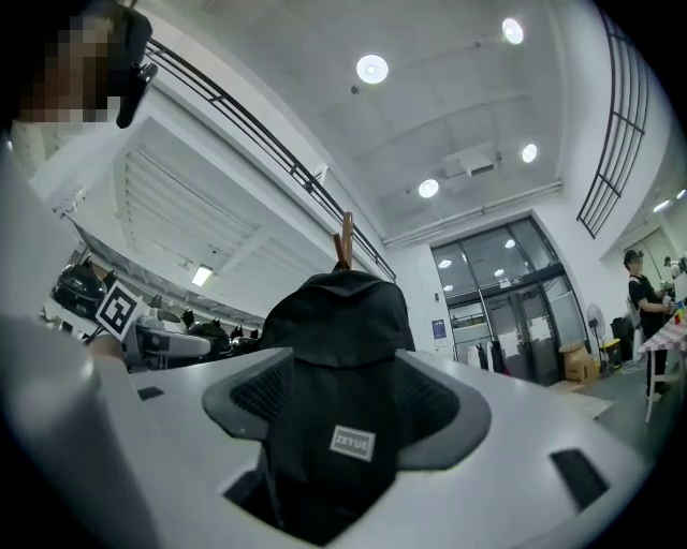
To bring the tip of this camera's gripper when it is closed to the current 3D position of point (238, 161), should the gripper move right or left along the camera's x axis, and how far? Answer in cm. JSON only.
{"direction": "left", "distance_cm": 88.5}

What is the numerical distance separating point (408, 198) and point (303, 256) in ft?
13.787

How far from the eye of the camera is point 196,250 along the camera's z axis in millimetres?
2032

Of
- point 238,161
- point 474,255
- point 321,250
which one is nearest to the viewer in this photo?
point 238,161

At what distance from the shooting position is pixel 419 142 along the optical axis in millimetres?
3363

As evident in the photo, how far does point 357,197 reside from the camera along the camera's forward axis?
13.116ft

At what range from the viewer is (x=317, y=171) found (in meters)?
3.325

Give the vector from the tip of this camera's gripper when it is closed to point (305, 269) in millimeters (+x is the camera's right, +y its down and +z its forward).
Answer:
(-585, -95, 2430)

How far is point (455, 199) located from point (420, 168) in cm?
141.4

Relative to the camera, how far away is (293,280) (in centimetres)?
280.2

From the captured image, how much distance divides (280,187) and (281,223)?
0.364 meters

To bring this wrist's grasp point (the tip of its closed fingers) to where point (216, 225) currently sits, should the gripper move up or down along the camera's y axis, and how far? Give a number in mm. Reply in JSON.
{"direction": "up", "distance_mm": 640}

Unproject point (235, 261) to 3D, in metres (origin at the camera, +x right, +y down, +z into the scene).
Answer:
(-1.460, -0.153, 1.985)

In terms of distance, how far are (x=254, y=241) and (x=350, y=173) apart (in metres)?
3.574

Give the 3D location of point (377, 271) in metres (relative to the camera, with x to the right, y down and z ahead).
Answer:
(0.580, -0.008, 2.691)

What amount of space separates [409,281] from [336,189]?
3152 mm

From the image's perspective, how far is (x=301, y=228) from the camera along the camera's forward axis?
153.8 centimetres

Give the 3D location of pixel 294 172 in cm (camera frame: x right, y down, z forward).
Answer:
(-66.5, -139.0, 199.7)

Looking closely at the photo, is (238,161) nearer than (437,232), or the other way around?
(238,161)

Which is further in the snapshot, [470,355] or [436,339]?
[436,339]

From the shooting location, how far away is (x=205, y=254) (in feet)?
6.952

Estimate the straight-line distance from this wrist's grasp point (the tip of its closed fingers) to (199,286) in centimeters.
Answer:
103.4

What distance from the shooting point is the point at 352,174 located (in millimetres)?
4142

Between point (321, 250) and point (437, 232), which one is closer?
point (321, 250)

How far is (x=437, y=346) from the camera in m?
3.326

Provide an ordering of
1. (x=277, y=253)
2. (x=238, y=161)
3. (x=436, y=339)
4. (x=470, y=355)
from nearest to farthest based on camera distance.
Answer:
(x=238, y=161) < (x=277, y=253) < (x=470, y=355) < (x=436, y=339)

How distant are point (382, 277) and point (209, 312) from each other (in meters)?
2.531
